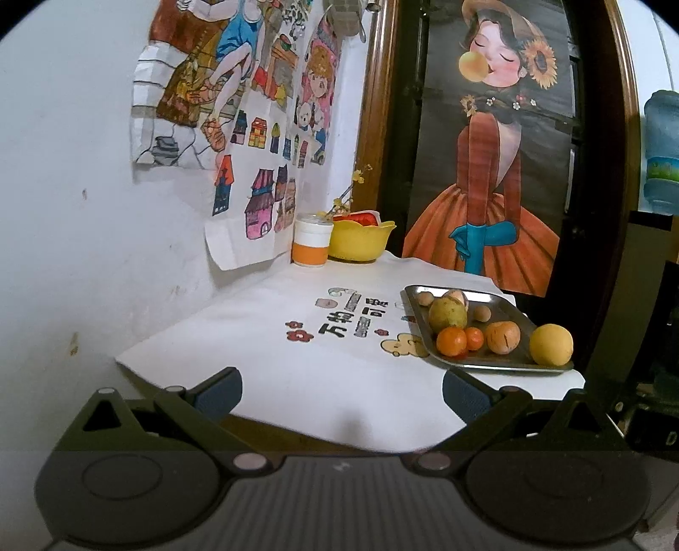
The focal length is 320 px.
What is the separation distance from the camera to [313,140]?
25.50 inches

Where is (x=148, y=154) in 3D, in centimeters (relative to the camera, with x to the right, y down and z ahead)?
(-17.8, -12.9, 22.9)

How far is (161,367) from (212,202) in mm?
213

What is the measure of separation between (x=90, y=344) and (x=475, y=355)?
40.6cm

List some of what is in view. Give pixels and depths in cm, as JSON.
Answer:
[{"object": "white cloth", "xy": [263, 364], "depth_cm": 27.7}]

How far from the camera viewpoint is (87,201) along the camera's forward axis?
0.178 metres

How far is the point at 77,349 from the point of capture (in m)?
0.187

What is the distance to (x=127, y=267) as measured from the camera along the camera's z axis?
9.46 inches

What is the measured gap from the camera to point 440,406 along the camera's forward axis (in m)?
0.247

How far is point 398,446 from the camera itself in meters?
0.197

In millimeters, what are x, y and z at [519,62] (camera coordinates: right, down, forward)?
(665, -866, 795)

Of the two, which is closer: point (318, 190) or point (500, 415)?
point (500, 415)

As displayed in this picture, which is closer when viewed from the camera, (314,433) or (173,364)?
(314,433)

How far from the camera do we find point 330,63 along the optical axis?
0.624 m

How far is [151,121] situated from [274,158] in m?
0.260

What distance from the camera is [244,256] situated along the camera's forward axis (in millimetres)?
442

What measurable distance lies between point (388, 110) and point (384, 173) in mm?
203

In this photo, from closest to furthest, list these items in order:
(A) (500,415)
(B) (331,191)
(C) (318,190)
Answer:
1. (A) (500,415)
2. (C) (318,190)
3. (B) (331,191)
